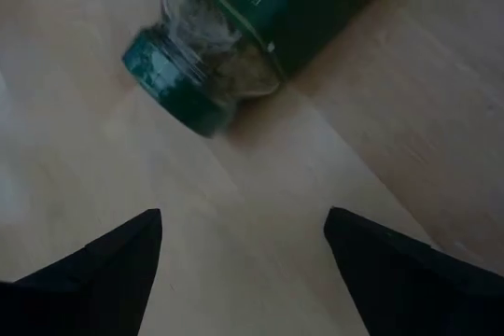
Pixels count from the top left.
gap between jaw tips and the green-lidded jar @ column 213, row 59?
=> Approx. 0.056 m.
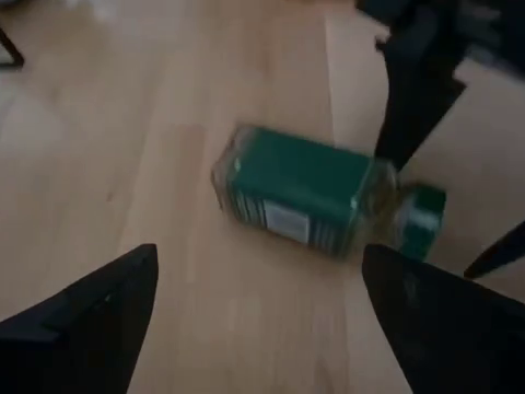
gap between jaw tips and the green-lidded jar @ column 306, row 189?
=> Approx. 0.065 m.
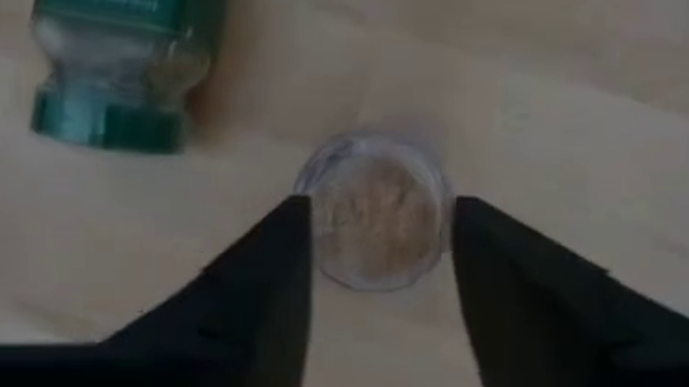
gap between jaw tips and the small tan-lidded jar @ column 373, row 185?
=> Approx. 0.023 m.
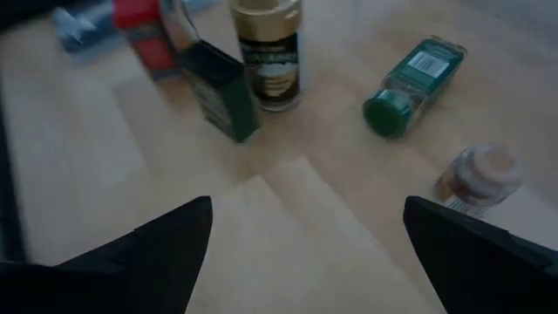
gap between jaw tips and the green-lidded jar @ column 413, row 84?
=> Approx. 0.195 m.
